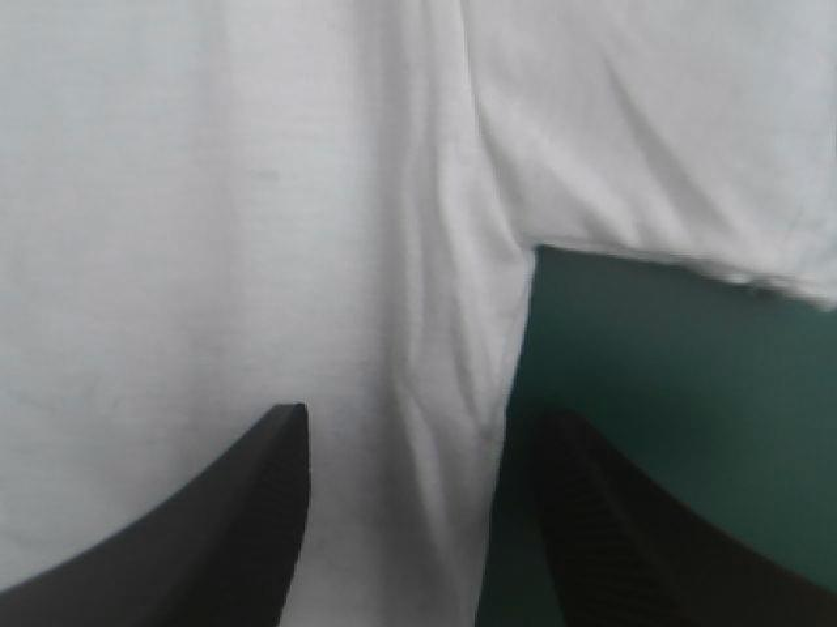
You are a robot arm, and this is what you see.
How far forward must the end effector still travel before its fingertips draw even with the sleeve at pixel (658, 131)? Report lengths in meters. 0.022 meters
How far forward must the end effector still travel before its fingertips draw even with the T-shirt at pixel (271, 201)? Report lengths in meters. 0.023 meters
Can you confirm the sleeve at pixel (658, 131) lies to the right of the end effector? Yep
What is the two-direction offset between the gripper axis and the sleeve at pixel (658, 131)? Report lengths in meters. 0.044 meters to the right / 0.057 meters up
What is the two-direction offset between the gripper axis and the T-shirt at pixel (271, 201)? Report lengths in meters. 0.030 meters to the left / 0.043 meters up
